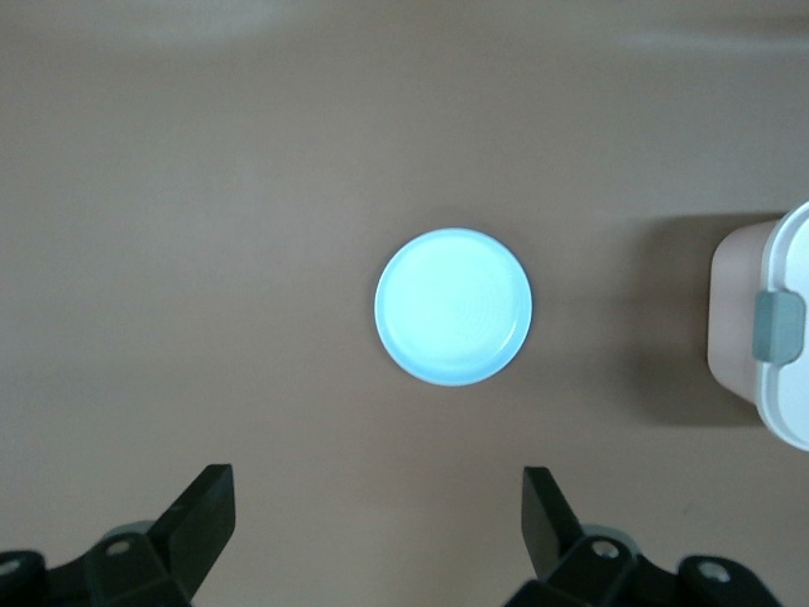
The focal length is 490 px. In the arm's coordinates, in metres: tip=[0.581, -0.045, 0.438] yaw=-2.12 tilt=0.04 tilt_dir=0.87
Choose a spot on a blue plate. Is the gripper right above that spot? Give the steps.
Blue plate: pixel (453, 291)
Spot straight below the gripper: (415, 330)
Offset right in the image ~ 0.046 m
Offset up in the image ~ 0.047 m
Image right, in the arm's axes = (cos(yaw), sin(yaw)) = (cos(-2.12), sin(-2.12)) = (-0.522, -0.853)
Image up, in the arm's axes = (-sin(yaw), cos(yaw)) = (0.853, -0.522)
Move = offset right * image right + offset up * image up = 0.046 * (-0.522, -0.853) + 0.047 * (0.853, -0.522) = (0.016, -0.064) m
New position = tip + move = (0.581, -0.045) + (0.016, -0.064) = (0.597, -0.109) m
Length of the move = sqrt(0.016**2 + (-0.064)**2) = 0.066 m
Lined up (within 0.02 m)? 0.066 >= 0.02, so no
